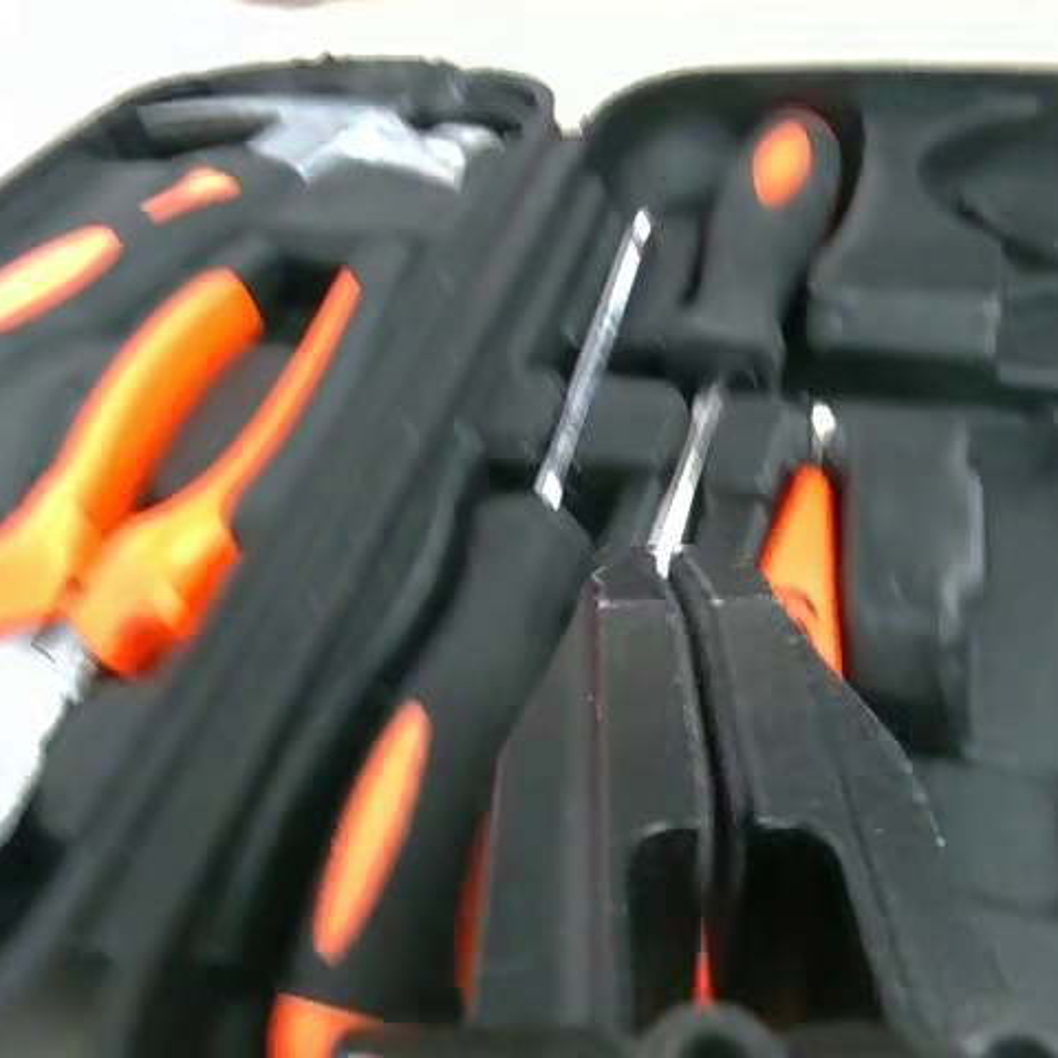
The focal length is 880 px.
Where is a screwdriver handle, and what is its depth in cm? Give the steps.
Pixel: (774, 208)
Edge pixels: (707, 231), (808, 264)
Apparent size = sqrt((808 - 707)^2 + (264 - 231)^2) = 106 px
Real size ≈ 2.1 cm
Depth = focal length * real size / apparent size = 880 * 2.1 / 106 = 17.4 cm
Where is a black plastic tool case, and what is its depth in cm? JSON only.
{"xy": [1043, 320], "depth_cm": 15.4}
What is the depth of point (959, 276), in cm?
15.6
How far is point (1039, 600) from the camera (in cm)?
12.7
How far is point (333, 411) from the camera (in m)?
0.141
